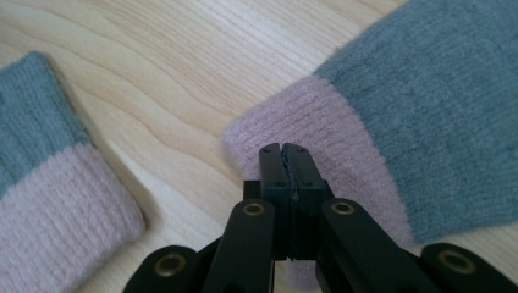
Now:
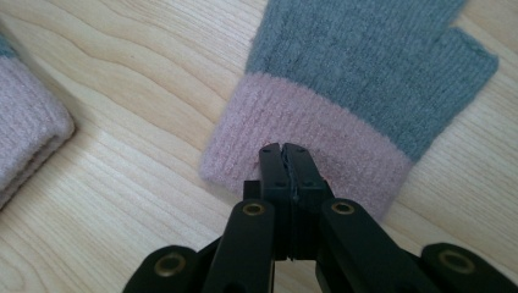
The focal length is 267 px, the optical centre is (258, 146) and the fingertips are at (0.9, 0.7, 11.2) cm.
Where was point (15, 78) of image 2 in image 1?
[90, 172]
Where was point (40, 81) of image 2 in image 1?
[114, 172]
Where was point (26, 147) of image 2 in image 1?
[98, 255]
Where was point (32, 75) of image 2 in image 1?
[105, 165]
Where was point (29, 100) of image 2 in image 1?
[105, 201]
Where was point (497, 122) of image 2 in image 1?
out of view
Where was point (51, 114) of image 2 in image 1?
[126, 217]
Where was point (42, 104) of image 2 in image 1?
[117, 206]
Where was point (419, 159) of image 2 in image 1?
out of view
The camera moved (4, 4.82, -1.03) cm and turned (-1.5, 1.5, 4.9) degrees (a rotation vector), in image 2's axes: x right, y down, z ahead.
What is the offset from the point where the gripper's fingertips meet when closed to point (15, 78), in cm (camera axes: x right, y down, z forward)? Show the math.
Same point in image 1: (90, 172)
Lens distortion: small
Corrected for the turn = (90, 172) rotated by (1.5, -1.5, -4.9) degrees = (83, 180)
Parallax in y = 180 - 78 = 102 px
Pixels from centre = 180 - 146 = 34 px
Depth = (focal length * move down - pixels from centre * move ahead) / parallax = (267 * 4.82 - 34 * (-1.03)) / 102 = (1286.94 - (-35.02)) / 102 = 1321.96 / 102 = 13.0 cm
Right of the camera ~ -12.0 cm
Down from the camera ~ -3.3 cm
Offset = (right, down, depth) - fingertips = (-12.0, -3.3, 13.0) - (0.9, 0.7, 11.2) = (-12.9, -4.0, 1.8) cm
Is that point where the fingertips would close? no
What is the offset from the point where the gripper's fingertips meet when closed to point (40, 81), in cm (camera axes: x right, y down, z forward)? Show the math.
Same point in image 1: (114, 172)
Lens distortion: small
Corrected for the turn = (114, 172) rotated by (1.5, -1.5, -4.9) degrees = (108, 178)
Parallax in y = 178 - 81 = 97 px
Pixels from centre = 178 - 146 = 32 px
Depth = (focal length * move down - pixels from centre * move ahead) / parallax = (267 * 4.82 - 32 * (-1.03)) / 97 = (1286.94 - (-32.96)) / 97 = 1319.9 / 97 = 13.6 cm
Right of the camera = (x - centre x) * depth / focal length = (40 - 258) * 13.6 / 267 = -11.1 cm
Down from the camera = (y - centre y) * depth / focal length = (81 - 146) * 13.6 / 267 = -3.3 cm
Offset = (right, down, depth) - fingertips = (-11.1, -3.3, 13.6) - (0.9, 0.7, 11.2) = (-12.0, -4.0, 2.4) cm
Is that point where the fingertips would close? no
